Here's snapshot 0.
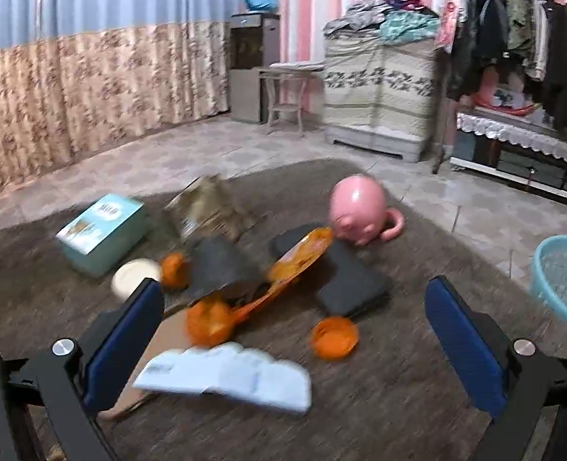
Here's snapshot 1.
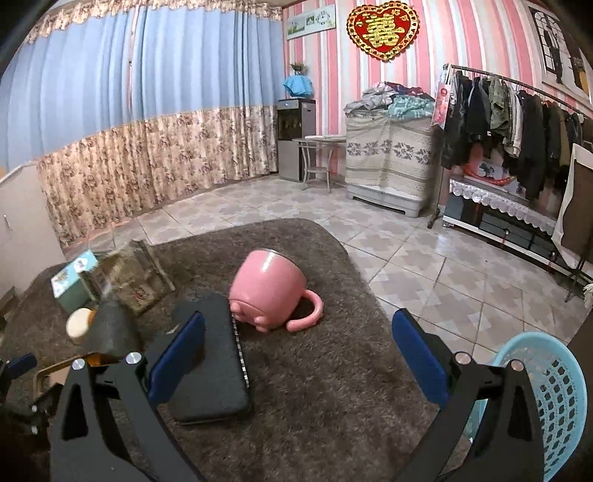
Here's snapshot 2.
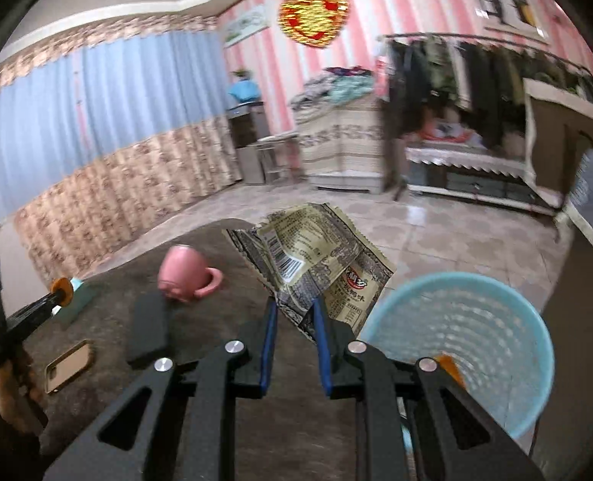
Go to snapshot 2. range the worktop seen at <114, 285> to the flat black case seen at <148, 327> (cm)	23.3
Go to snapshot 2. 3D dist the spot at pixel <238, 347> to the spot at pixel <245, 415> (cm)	16.4
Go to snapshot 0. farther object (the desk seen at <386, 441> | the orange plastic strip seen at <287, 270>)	orange plastic strip
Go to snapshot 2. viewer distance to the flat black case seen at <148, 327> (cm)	27.4
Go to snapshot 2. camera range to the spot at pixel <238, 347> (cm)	7.2
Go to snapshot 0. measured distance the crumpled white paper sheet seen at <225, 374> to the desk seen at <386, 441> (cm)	14.1
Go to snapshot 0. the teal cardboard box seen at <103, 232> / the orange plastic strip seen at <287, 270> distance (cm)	23.1
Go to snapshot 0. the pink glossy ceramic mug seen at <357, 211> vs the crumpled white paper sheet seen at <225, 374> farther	pink glossy ceramic mug
